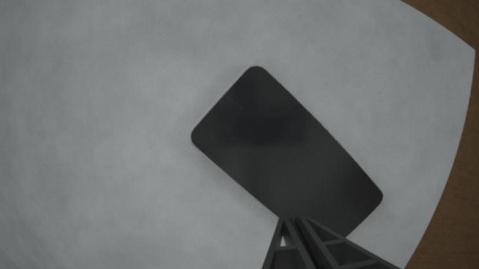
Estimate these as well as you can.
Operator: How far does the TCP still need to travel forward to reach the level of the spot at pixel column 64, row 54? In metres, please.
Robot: 0.087
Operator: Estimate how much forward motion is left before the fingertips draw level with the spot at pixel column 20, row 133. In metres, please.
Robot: 0.092
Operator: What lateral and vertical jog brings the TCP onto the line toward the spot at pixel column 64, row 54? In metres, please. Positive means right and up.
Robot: [-0.167, +0.092]
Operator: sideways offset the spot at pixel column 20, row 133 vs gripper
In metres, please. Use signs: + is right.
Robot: -0.238
